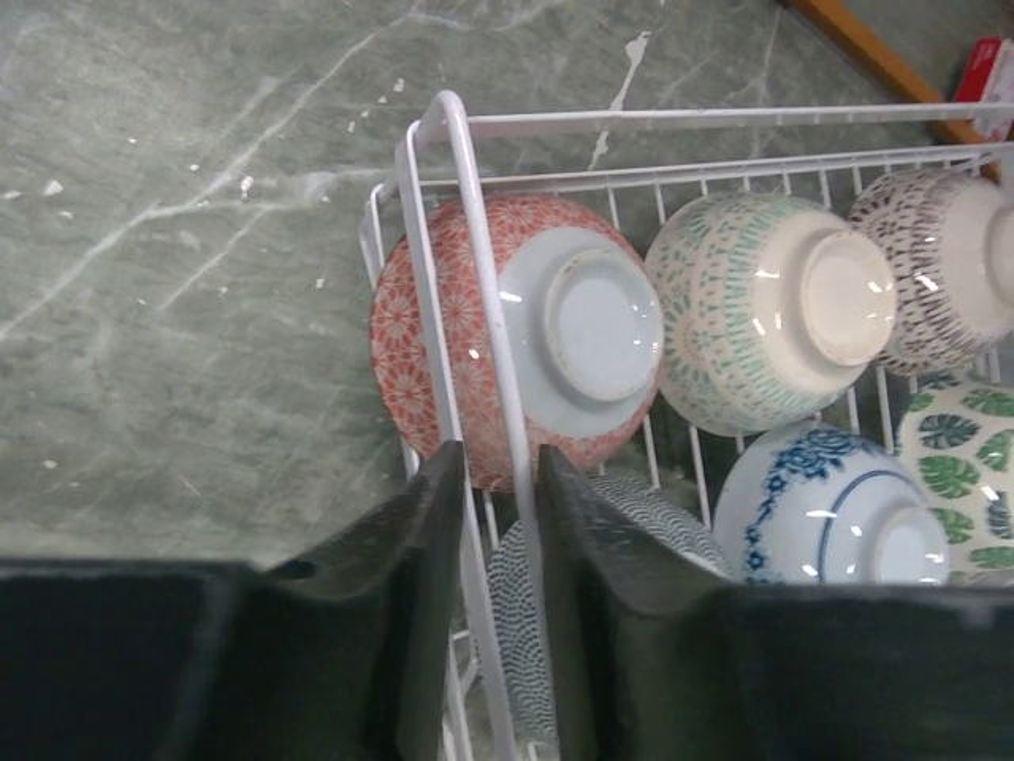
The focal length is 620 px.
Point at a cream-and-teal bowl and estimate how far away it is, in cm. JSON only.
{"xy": [777, 297], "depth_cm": 23.6}
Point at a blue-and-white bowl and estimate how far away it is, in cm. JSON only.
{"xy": [818, 508], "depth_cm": 26.0}
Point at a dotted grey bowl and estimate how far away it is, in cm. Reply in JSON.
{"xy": [642, 503], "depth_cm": 24.3}
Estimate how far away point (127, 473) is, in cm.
23.6
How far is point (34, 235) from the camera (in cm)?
22.5
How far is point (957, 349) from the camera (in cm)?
30.5
